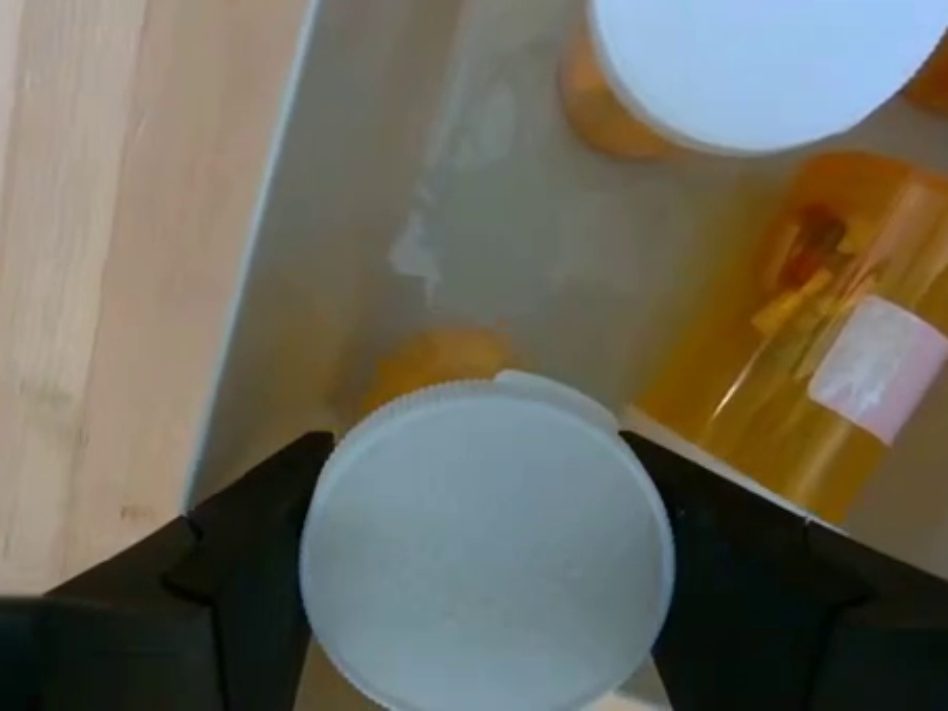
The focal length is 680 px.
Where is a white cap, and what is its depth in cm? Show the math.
Pixel: (758, 49)
Edge pixels: (597, 56), (928, 56)
Apparent size = 928 - 597 = 331 px
Real size: about 4.6 cm
Distance from the camera = focal length * real size / apparent size = 680 * 4.6 / 331 = 9.5 cm
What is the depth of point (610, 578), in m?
0.082
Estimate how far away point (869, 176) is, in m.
0.132
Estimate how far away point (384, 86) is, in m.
0.166
